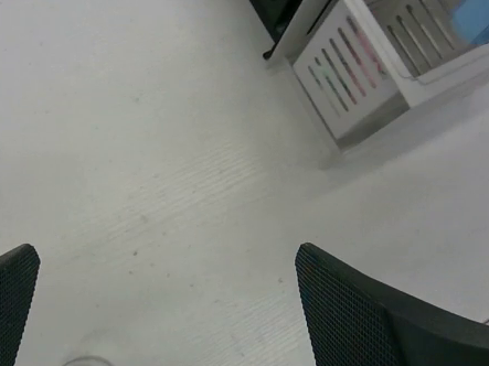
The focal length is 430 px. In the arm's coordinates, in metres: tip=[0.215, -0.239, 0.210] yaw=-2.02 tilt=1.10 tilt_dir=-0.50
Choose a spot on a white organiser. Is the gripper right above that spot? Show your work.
White organiser: pixel (371, 47)
Going straight down, the gripper lands at: (145, 300)
Error right in the image ≈ 0.136 m
Error up in the image ≈ 0.155 m
Image right, in the arm's axes = (cos(yaw), sin(yaw)) = (cos(-2.02), sin(-2.02)) = (-0.434, -0.901)
Image up, in the arm's axes = (-sin(yaw), cos(yaw)) = (0.901, -0.434)
Move = error right × image right + error up × image up = 0.136 × (-0.434, -0.901) + 0.155 × (0.901, -0.434) = (0.081, -0.190) m
Goal = tip + move = (0.215, -0.239) + (0.081, -0.190) = (0.296, -0.429) m
Length of the move = √(0.081² + (-0.190)²) = 0.207 m
Lined up (within 0.02 m)? 0.207 ≥ 0.02, so no
